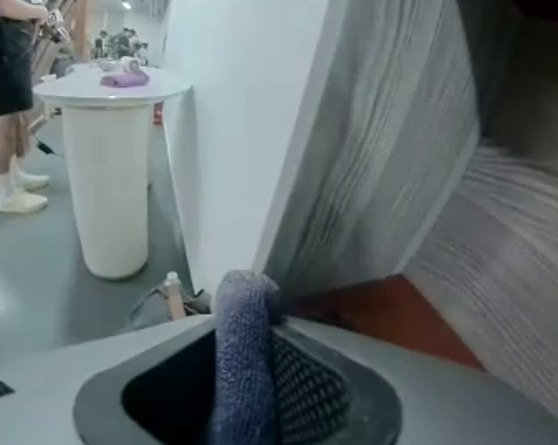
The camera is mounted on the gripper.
From this vantage point, how far off is the point at x=103, y=287?
32.4 inches
So how far away from us is the point at x=423, y=5 in this picture?
2.6 inches
need distance the point at x=423, y=5 to the point at x=414, y=136
2.2 inches
